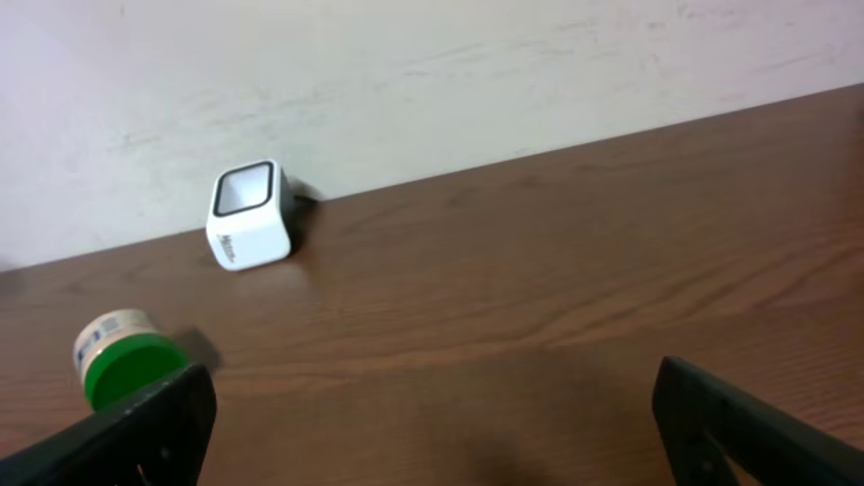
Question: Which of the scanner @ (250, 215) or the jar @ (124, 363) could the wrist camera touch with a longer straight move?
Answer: The scanner.

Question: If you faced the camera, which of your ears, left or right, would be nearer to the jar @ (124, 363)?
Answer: Right.

